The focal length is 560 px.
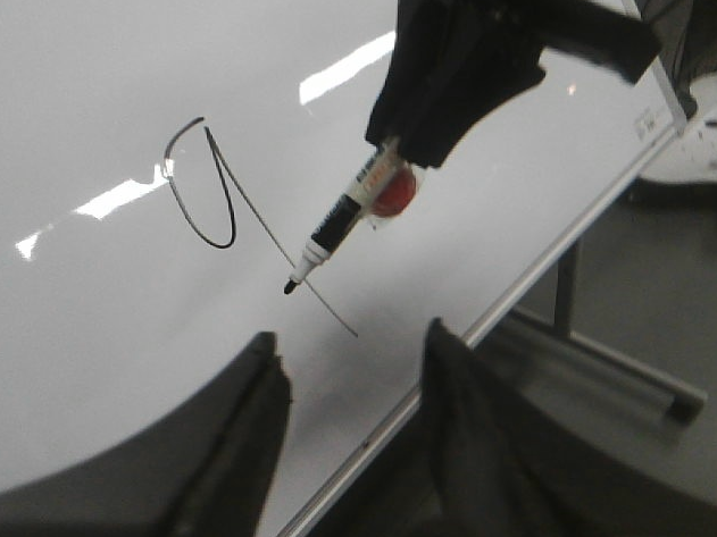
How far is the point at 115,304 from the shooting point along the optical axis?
1.216ft

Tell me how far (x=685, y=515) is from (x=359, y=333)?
0.398m

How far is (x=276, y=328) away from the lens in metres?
0.425

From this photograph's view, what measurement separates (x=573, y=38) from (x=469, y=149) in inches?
12.16

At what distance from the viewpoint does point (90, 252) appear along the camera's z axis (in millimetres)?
365

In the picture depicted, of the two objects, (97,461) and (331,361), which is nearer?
(97,461)

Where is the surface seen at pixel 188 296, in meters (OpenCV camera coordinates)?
(-0.120, 0.020, 0.393)

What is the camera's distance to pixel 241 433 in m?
0.086

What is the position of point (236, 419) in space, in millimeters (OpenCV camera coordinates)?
(-19, 23, 87)

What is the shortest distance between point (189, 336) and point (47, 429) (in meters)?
0.099

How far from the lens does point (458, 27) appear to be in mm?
238

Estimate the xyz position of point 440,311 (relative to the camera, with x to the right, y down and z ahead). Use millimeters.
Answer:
(74, 39, 506)

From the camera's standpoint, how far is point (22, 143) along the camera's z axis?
34.8cm

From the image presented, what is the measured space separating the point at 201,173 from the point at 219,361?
0.137 meters

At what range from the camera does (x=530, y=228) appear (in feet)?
1.854

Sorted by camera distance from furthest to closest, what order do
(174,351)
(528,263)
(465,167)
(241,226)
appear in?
1. (528,263)
2. (465,167)
3. (241,226)
4. (174,351)

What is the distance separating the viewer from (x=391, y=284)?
479 millimetres

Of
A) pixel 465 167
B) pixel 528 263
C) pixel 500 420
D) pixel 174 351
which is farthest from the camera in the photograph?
pixel 528 263

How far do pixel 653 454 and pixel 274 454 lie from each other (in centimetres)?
120.5

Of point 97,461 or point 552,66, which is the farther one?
point 552,66

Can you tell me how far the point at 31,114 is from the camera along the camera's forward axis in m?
0.351

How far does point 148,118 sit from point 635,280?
1.259m
